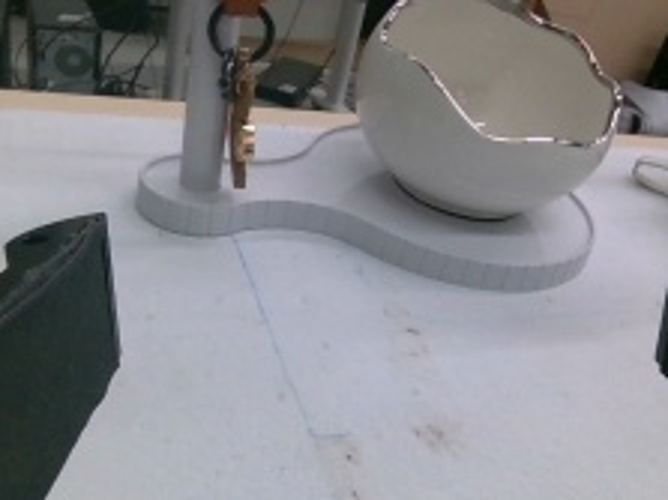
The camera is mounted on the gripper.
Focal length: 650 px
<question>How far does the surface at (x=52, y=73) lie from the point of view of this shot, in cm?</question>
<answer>154 cm.</answer>
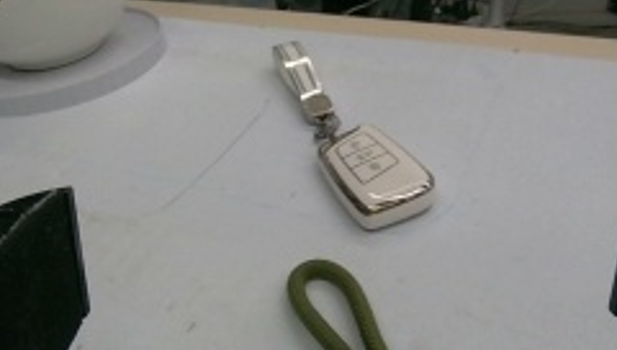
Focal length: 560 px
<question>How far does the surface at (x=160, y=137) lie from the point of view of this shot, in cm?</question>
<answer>33 cm.</answer>
